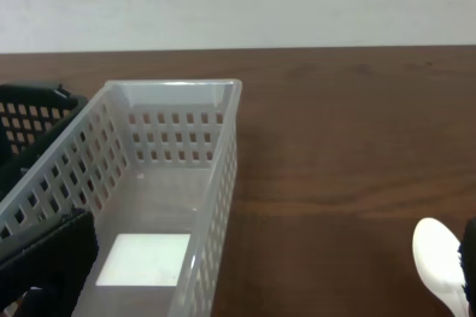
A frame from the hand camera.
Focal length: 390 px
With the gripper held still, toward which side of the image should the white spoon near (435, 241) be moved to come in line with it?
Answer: left
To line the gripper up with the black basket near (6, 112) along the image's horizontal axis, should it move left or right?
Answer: left
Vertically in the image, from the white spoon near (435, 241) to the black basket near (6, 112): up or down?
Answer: up
